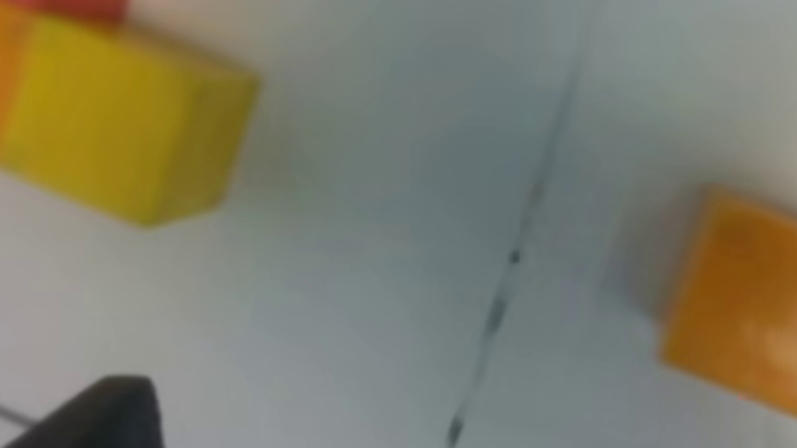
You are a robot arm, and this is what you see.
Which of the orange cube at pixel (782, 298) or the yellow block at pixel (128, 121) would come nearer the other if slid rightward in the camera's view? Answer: The yellow block
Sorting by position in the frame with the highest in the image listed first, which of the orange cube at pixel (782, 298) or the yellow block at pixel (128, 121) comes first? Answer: The yellow block
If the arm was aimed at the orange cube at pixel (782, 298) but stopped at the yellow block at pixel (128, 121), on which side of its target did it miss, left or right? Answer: Left
